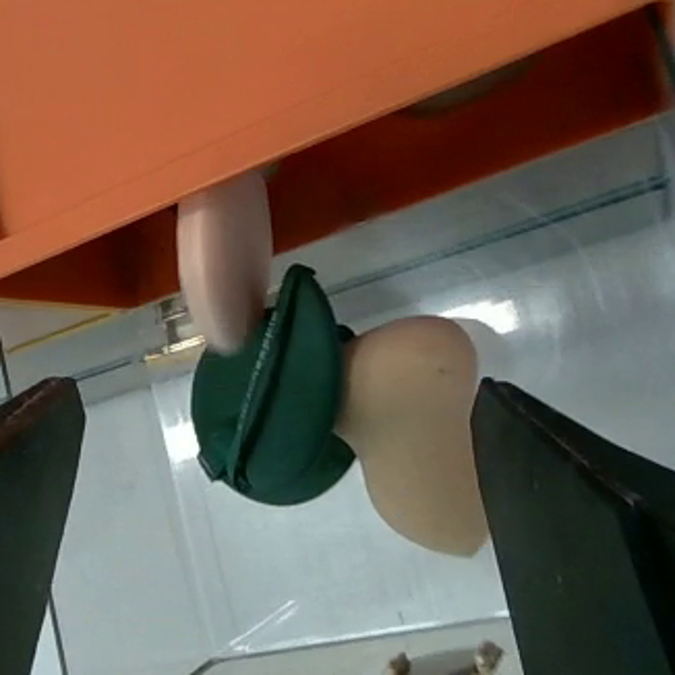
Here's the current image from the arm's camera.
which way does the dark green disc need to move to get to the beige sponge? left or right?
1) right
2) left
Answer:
1
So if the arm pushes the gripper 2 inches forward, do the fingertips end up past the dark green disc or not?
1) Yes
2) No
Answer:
1
